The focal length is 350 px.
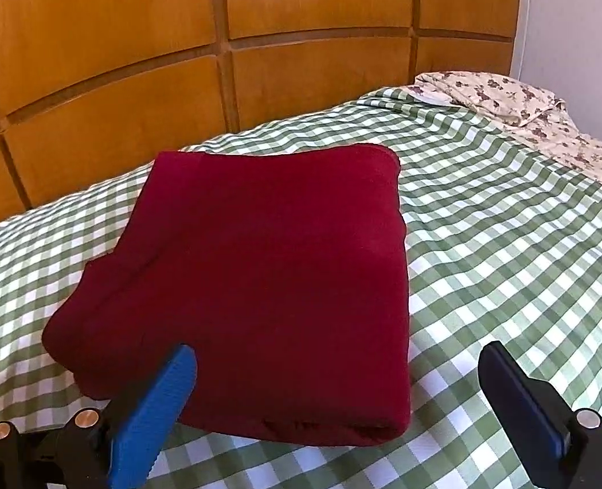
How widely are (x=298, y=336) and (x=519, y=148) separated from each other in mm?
515

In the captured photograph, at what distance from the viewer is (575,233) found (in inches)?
12.26

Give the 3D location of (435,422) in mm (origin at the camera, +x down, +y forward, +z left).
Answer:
(106, 182, -78)

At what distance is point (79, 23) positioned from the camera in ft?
1.193

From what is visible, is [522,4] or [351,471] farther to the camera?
[522,4]

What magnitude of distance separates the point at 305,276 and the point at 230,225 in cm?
7.2

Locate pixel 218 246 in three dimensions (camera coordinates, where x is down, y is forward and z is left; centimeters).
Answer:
(0.1, 22.7, 5.4)

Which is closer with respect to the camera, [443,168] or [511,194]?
[511,194]

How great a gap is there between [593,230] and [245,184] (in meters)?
0.386

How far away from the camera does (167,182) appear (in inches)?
11.33

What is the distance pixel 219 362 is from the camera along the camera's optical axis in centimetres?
16.7

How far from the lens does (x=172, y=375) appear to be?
0.094m

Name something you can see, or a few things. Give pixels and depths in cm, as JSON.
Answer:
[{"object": "bedspread", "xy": [510, 238], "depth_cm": 31.2}]

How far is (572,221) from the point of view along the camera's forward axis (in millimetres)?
325

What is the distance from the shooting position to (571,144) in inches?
20.00

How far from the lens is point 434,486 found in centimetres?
15.4

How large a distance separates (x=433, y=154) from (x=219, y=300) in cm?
38.7

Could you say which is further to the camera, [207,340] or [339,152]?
[339,152]
